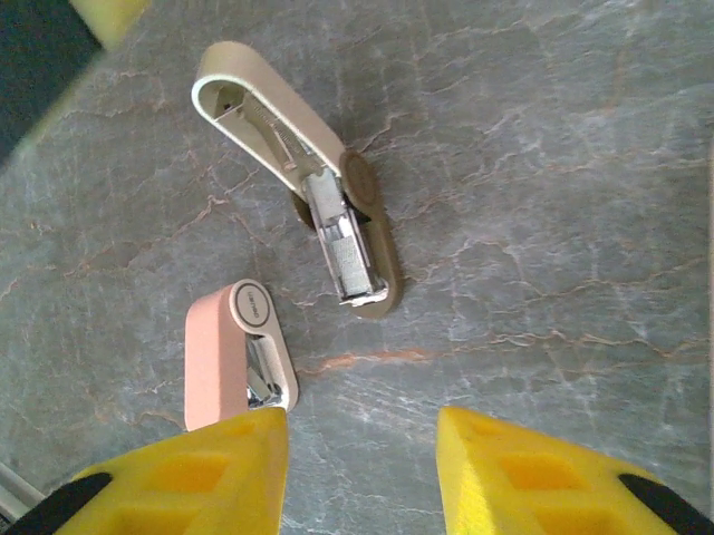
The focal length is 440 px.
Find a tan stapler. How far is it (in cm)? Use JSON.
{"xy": [239, 94], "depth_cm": 13.5}
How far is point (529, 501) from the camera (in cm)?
5.8
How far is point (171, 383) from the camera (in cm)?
25.2
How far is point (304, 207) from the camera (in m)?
0.17
